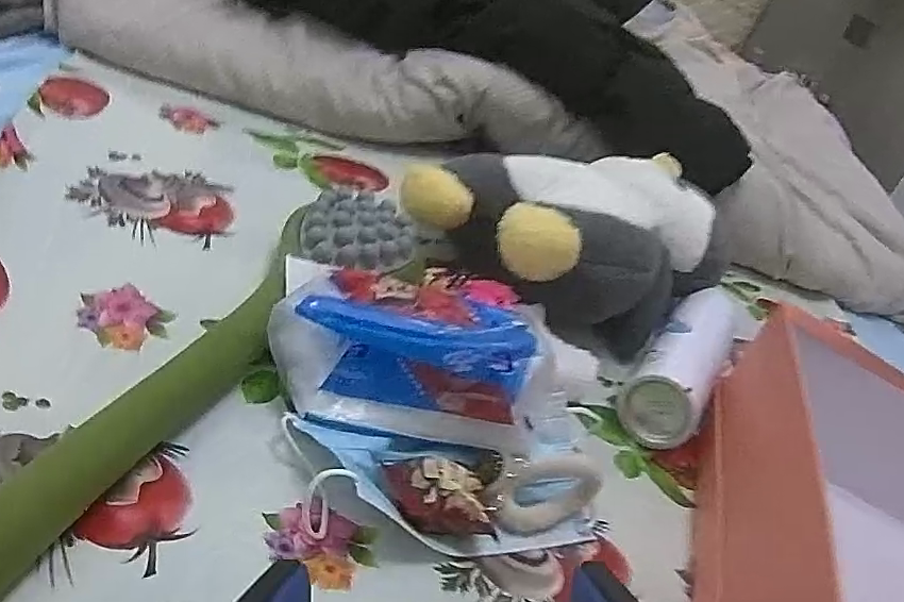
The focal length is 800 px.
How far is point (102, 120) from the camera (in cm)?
58.4
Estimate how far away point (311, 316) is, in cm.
42.8
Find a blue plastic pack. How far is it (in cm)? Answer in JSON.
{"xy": [412, 352], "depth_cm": 42.7}
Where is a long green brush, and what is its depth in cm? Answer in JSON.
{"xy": [103, 458], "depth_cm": 35.0}
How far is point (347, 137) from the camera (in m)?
0.73
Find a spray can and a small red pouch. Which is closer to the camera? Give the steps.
Spray can: pixel (676, 374), depth: about 54.7 cm
Small red pouch: pixel (445, 486), depth: about 41.6 cm
Compare the depths: 41.6 < 54.7
Answer: small red pouch
